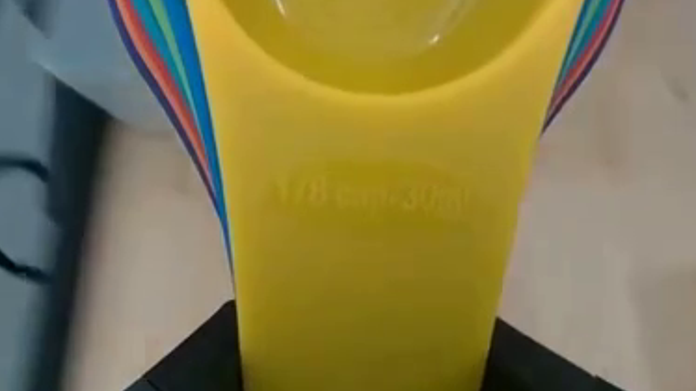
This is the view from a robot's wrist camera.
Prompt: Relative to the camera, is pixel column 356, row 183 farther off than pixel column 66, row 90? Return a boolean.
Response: False

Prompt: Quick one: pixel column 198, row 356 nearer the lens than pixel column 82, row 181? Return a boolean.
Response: True

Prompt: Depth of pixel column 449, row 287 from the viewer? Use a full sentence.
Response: Relative to the camera, pixel column 449, row 287 sits at a depth of 7.4 cm.

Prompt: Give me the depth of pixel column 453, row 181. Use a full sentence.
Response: The camera depth at pixel column 453, row 181 is 6.9 cm.

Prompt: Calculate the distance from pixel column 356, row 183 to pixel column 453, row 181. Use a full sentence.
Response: Between pixel column 356, row 183 and pixel column 453, row 181, the distance is 1.1 cm.

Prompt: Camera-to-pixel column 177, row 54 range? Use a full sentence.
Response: The z-distance from the camera to pixel column 177, row 54 is 7.2 cm.

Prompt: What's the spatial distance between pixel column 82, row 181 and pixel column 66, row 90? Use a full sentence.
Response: The distance separating pixel column 82, row 181 and pixel column 66, row 90 is roughly 7.2 cm.

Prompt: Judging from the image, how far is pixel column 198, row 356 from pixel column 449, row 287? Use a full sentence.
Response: The real-world distance between pixel column 198, row 356 and pixel column 449, row 287 is approximately 3.4 cm.

